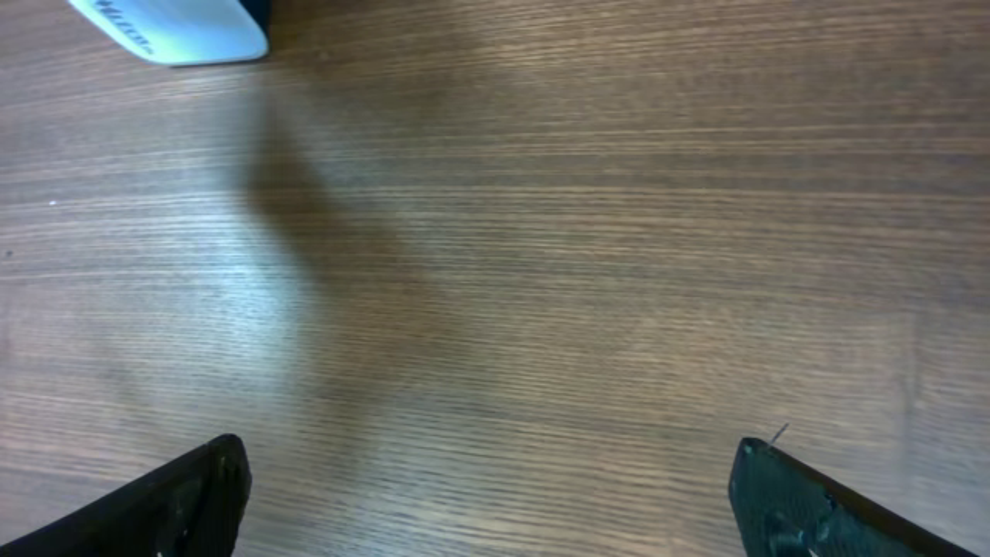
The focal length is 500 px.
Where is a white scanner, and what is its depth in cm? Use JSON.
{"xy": [170, 28], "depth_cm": 24.3}
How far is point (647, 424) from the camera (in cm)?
19.5
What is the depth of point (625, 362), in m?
0.20
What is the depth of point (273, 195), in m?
0.25
